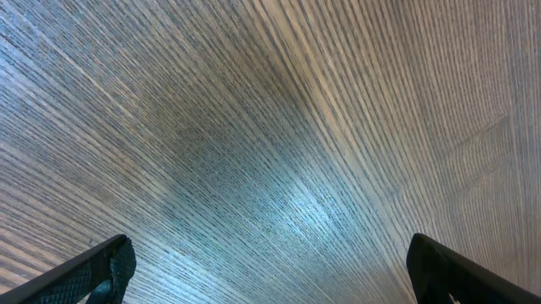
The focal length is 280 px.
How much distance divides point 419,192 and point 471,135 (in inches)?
1.67

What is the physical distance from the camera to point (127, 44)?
8.6 cm

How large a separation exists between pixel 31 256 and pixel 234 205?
0.269ft

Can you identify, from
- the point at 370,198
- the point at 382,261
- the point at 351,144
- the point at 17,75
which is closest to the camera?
the point at 17,75

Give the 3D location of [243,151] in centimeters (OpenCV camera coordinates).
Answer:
(-1.2, 0.0, 11.5)

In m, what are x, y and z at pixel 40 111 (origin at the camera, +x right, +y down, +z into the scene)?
(-0.074, -0.013, 0.087)

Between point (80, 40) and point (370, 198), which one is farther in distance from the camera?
point (370, 198)

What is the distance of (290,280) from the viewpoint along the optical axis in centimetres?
16.2

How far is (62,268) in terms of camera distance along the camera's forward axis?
69mm

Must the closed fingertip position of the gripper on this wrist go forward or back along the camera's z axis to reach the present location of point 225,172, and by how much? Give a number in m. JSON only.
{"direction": "forward", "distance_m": 0.022}

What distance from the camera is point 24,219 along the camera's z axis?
0.330ft

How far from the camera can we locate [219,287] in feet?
0.48

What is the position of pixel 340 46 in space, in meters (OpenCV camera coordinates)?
(0.027, -0.042, 0.107)

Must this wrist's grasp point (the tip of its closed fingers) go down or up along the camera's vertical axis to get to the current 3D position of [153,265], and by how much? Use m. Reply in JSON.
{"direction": "down", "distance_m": 0.019}

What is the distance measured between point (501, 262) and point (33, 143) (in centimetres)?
33.4

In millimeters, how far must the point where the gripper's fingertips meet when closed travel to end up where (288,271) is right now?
72

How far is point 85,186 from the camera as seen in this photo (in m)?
0.10

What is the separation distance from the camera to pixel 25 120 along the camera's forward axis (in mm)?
87

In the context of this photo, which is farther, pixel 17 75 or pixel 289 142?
pixel 289 142

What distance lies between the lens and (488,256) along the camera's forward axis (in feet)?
0.74

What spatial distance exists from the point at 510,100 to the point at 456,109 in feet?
0.13

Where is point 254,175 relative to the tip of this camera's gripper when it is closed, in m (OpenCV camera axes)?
(-0.007, -0.024, 0.027)

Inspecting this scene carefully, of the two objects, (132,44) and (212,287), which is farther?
(212,287)

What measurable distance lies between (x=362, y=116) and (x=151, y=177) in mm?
94

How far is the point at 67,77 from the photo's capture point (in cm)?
8.5

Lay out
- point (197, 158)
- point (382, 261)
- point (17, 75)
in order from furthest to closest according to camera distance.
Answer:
point (382, 261) > point (197, 158) > point (17, 75)

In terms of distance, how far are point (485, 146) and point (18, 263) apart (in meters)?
0.24
